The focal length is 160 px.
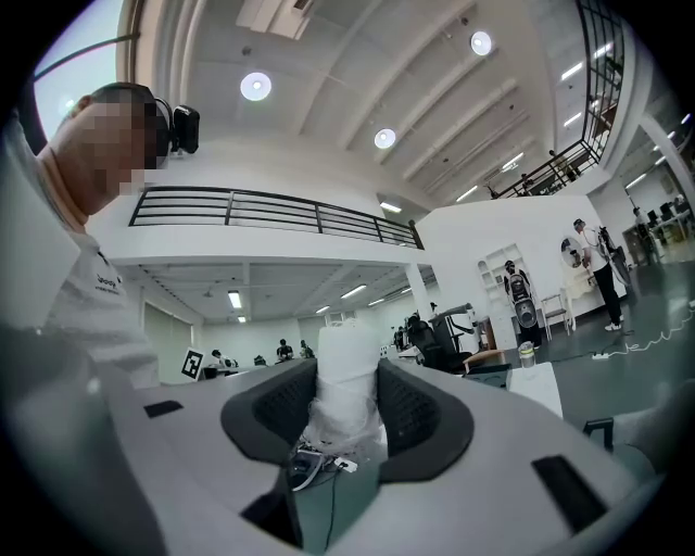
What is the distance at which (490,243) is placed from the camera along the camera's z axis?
2.80 metres

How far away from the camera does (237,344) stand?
17.012 ft

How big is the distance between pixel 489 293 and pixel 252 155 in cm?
571.1

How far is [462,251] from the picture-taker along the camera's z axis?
10.983 feet

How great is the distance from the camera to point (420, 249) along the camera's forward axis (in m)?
4.32

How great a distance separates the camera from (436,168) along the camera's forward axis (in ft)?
17.37

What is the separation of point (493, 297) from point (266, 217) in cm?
456.8

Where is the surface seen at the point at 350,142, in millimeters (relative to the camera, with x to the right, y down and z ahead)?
(25, -4094, 4088)

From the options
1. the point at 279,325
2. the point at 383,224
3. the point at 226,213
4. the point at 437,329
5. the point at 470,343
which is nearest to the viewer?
the point at 226,213

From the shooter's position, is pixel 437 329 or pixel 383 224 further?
pixel 383 224

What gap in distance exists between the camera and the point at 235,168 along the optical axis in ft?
7.63

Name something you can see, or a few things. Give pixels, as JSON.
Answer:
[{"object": "box", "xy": [492, 376]}]

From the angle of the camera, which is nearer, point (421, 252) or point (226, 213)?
point (226, 213)

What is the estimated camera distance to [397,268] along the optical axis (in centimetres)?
445.5

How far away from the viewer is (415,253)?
383.8cm

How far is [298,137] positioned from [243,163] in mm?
1885

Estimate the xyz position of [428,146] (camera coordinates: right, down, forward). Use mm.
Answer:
(2763, -4648, 4461)

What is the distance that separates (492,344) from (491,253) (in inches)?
71.44
